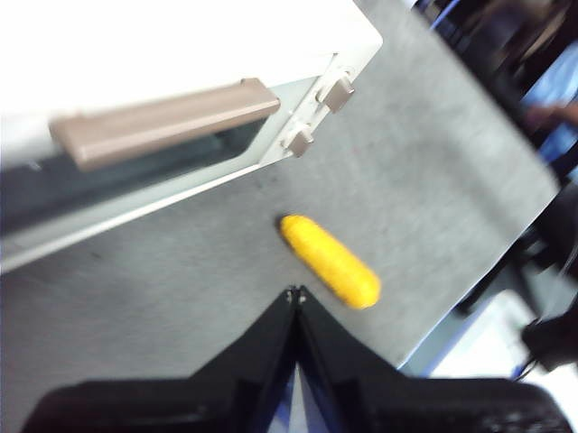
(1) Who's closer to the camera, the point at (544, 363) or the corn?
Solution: the corn
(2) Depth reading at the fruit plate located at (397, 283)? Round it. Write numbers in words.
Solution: not in the image
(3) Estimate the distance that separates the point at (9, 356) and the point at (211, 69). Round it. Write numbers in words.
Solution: twenty-six centimetres
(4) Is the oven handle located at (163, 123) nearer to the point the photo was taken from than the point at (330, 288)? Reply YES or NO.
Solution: YES
